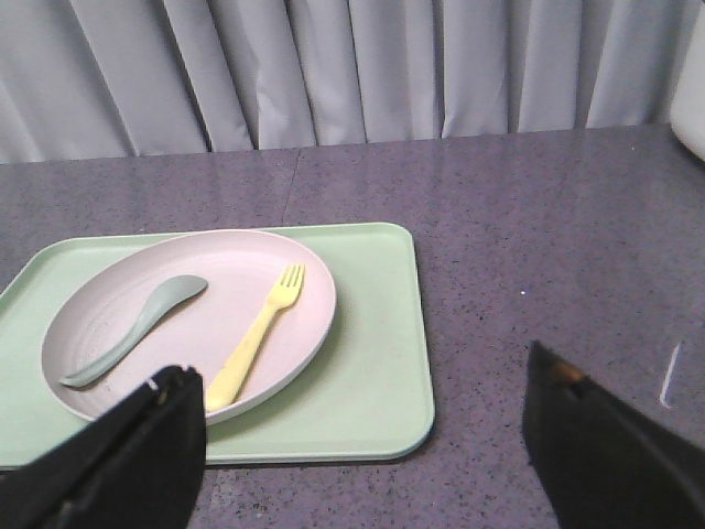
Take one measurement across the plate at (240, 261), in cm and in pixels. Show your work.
Real size: about 22.1 cm
Edge pixels: (53, 320), (327, 330)
Size in the image = sqrt((327 - 53)^2 + (330 - 320)^2) = 274 px
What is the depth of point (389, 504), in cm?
32.1
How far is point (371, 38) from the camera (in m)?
0.67
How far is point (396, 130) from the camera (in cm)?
74.9
